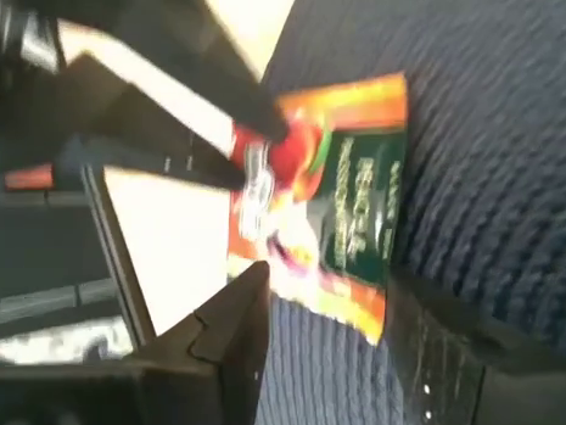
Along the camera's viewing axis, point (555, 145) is 65 mm out.
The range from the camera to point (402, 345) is 89 mm.
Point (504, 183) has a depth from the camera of 71 mm.
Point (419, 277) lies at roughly 87 mm from the camera.
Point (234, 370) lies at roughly 67 mm from the camera.
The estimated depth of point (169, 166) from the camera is 129 mm.
